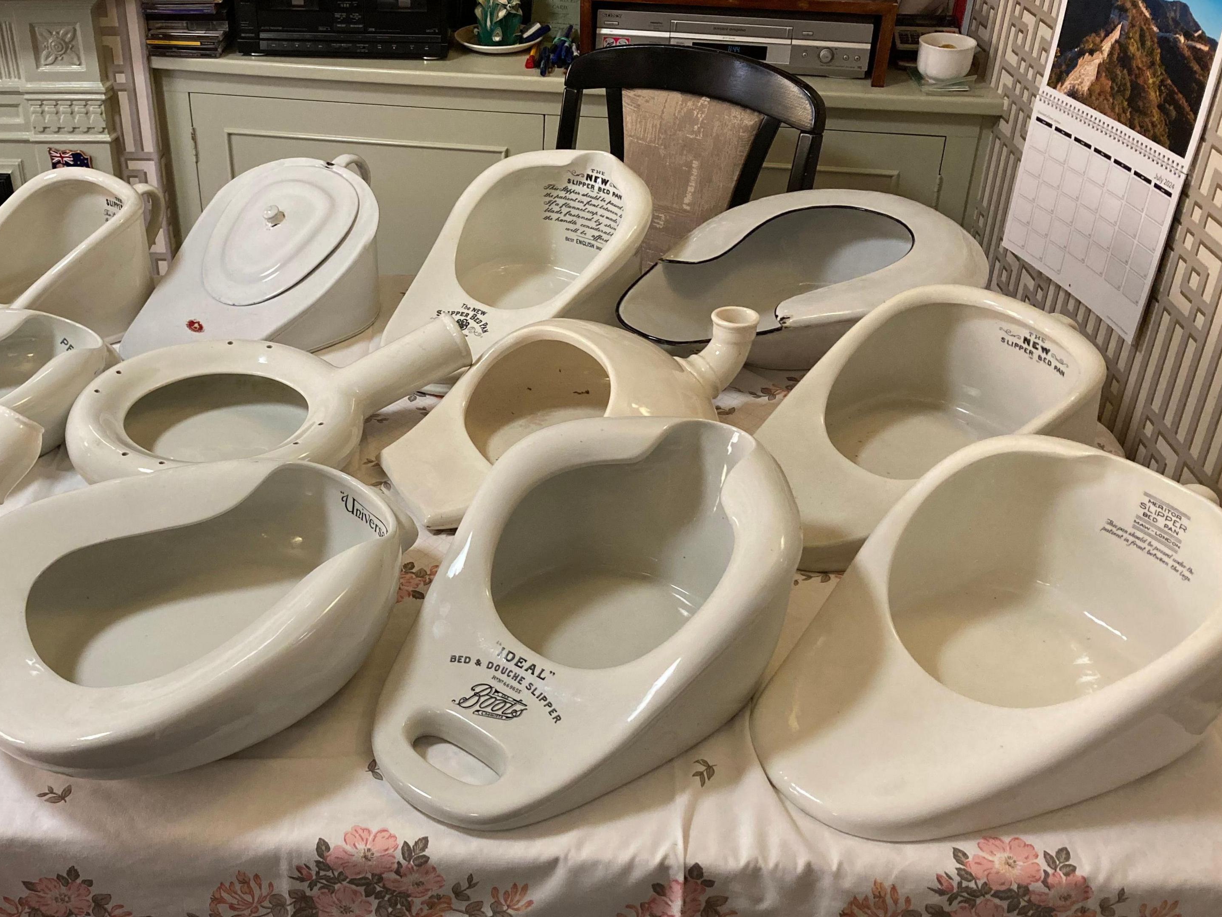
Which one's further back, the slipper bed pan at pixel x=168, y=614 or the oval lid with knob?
The oval lid with knob
